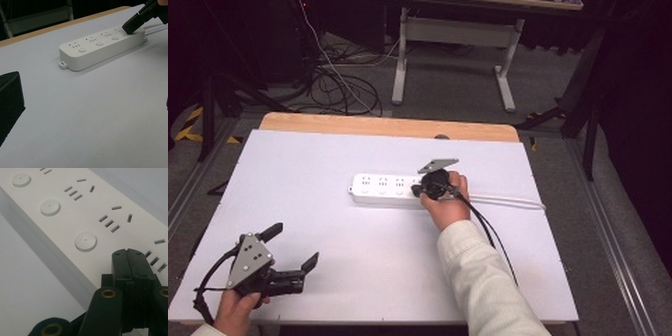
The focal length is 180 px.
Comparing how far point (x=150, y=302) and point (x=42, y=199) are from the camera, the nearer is point (x=150, y=302).
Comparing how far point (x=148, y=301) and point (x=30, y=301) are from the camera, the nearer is point (x=148, y=301).
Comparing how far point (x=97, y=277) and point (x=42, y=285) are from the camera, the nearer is point (x=97, y=277).
